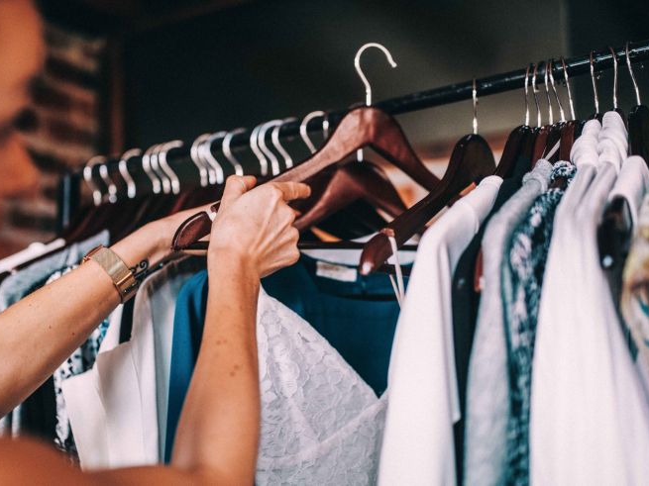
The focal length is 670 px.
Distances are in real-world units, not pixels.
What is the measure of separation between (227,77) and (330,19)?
31cm

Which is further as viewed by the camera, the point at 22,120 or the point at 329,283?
the point at 22,120

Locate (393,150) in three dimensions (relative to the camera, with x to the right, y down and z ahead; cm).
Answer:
(9, -13, 92)

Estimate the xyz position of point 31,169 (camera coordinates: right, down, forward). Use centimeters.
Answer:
(-69, -17, 157)

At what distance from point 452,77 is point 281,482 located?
1.10 meters

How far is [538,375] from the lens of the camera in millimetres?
540

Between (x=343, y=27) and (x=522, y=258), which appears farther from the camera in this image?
(x=343, y=27)

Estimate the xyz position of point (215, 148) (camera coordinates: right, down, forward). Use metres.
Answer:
(-0.18, -0.15, 1.09)

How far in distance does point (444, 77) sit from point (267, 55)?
455 mm

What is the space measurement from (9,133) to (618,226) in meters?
1.40

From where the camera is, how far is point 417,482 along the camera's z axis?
536 millimetres

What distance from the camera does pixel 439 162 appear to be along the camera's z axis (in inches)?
60.6

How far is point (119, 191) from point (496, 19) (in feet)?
3.44

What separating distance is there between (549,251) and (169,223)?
0.50 meters

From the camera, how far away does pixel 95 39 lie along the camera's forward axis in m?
1.78

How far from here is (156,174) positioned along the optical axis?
69.6 inches

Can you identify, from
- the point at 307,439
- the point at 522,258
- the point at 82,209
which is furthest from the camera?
the point at 82,209

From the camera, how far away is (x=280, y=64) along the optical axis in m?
1.69

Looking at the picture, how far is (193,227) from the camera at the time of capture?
750 millimetres

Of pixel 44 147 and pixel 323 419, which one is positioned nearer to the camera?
pixel 323 419

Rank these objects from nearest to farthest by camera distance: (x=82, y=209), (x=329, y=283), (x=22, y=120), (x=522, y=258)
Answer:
(x=522, y=258)
(x=329, y=283)
(x=82, y=209)
(x=22, y=120)

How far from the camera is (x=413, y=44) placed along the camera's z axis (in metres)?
1.59

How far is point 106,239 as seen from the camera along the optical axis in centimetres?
105
